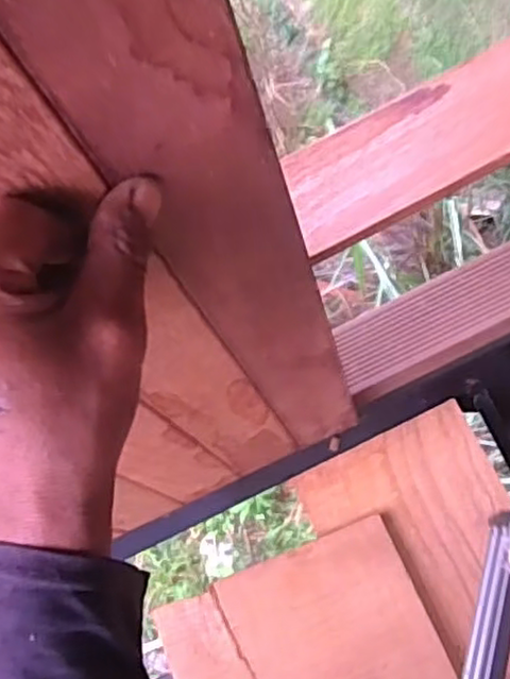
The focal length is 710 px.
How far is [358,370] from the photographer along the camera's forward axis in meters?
0.677

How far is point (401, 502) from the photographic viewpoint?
69.2cm

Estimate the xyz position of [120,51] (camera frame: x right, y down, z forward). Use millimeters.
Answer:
(-40, -85, 252)

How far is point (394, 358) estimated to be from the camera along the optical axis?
681 mm

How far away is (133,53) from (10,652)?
0.216 m

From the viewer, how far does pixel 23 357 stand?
0.255m

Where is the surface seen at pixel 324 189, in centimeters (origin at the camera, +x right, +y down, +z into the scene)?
(4.3, -8.4, 44.9)

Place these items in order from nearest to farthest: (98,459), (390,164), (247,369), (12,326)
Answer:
(12,326) < (98,459) < (390,164) < (247,369)

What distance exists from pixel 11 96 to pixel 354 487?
0.534m

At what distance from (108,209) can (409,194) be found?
0.211m

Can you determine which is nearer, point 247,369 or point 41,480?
point 41,480

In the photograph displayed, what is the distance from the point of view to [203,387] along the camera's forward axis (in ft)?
1.628

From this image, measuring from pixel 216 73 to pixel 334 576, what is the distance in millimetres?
518

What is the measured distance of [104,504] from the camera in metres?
0.287

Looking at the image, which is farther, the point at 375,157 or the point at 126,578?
the point at 375,157

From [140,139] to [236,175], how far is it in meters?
0.050

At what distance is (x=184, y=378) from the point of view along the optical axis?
0.472 metres

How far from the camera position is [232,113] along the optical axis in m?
0.291

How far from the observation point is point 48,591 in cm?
26.8

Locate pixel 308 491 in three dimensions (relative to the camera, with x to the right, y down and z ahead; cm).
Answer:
(5.5, 15.6, 71.5)

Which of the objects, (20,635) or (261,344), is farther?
(261,344)

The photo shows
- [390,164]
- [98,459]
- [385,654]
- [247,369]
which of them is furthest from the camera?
[385,654]

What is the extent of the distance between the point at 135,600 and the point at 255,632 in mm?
384
